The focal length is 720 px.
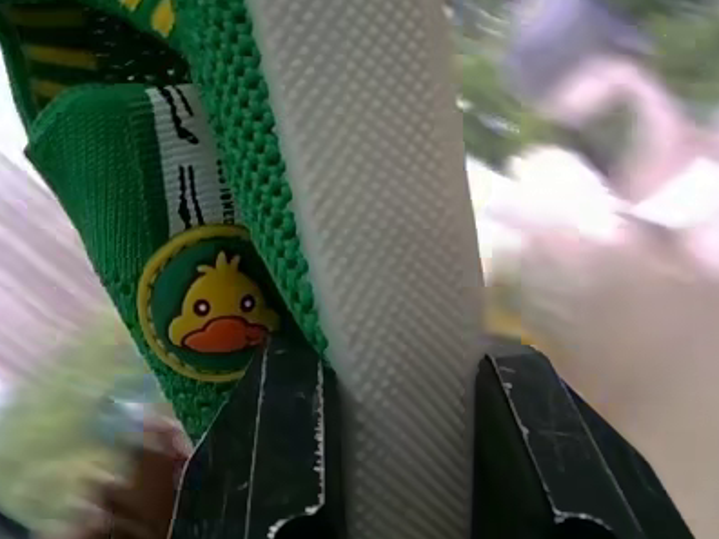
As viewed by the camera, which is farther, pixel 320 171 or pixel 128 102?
pixel 128 102

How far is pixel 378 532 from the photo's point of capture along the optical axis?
8.1 cm

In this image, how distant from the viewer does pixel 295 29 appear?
7.4cm

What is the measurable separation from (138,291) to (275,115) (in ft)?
0.136

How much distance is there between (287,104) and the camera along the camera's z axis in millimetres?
74

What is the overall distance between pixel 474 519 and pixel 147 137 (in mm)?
68

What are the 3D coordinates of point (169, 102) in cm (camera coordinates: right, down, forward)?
(-2.8, -2.5, 10.6)

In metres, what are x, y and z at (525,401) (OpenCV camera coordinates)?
(0.017, 0.014, 0.073)

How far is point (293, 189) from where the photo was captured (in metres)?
0.075

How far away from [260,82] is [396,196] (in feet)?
0.060

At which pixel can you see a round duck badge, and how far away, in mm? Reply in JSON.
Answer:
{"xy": [216, 307], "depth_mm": 99}

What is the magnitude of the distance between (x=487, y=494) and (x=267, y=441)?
1.00 inches

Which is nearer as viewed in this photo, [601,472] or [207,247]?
[601,472]

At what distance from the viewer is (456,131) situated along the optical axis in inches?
3.13

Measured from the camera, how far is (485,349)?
0.081 m

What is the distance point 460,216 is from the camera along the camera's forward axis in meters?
0.078

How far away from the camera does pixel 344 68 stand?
7.4 centimetres
